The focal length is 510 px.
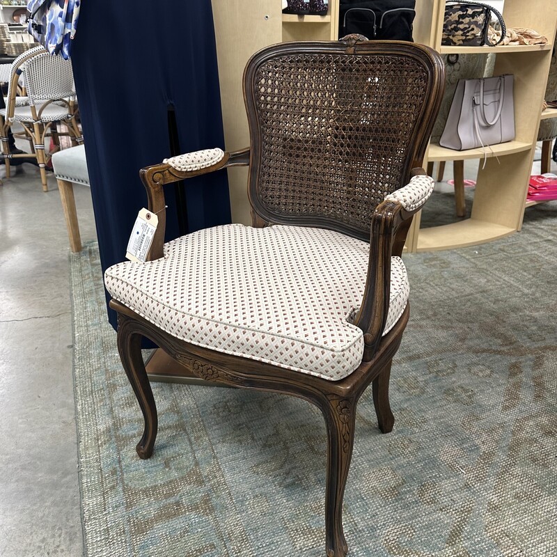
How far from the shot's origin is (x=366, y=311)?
926 millimetres

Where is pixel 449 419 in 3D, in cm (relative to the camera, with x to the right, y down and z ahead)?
(47, 39, 141)

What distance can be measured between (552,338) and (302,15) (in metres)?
1.46

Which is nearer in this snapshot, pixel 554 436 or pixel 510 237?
pixel 554 436

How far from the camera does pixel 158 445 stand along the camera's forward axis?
1.34m

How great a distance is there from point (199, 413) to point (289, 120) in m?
0.85

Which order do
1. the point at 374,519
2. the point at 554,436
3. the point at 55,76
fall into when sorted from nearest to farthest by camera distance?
the point at 374,519 < the point at 554,436 < the point at 55,76

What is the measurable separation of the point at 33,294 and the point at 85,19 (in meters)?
1.30

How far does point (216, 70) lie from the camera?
148cm

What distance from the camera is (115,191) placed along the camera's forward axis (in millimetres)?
1429

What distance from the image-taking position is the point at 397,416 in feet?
4.69

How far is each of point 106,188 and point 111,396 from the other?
616 mm

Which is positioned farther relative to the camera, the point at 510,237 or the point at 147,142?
the point at 510,237

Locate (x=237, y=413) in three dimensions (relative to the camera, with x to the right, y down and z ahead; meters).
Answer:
(-0.12, 0.38, 1.44)

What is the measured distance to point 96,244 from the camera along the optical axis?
8.60 feet

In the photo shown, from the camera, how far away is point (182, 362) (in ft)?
3.50

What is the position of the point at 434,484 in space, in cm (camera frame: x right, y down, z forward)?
(37, 49, 120)

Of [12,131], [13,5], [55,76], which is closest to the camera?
[55,76]

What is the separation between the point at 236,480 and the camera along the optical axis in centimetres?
123

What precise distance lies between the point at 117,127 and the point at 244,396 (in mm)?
840

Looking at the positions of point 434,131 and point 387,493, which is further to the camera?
point 434,131

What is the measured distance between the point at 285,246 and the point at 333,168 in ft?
0.90

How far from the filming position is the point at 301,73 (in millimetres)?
1312
